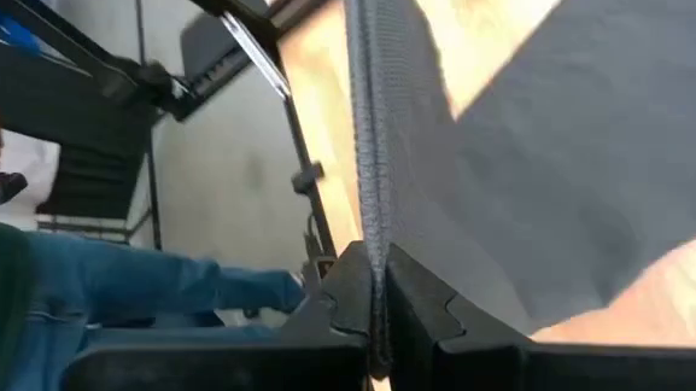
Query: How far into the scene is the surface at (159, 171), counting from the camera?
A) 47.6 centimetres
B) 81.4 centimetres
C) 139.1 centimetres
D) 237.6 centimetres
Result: D)
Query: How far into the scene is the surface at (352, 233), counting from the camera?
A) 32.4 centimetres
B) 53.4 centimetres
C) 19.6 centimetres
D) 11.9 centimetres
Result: B)
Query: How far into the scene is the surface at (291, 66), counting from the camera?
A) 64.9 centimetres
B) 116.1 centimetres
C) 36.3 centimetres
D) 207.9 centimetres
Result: A)
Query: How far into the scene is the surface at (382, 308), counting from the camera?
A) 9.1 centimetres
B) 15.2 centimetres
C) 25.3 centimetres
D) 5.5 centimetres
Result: A)
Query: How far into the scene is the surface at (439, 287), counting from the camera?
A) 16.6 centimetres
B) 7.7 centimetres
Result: B)
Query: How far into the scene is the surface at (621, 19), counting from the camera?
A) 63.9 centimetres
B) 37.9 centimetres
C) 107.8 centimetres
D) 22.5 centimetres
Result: B)
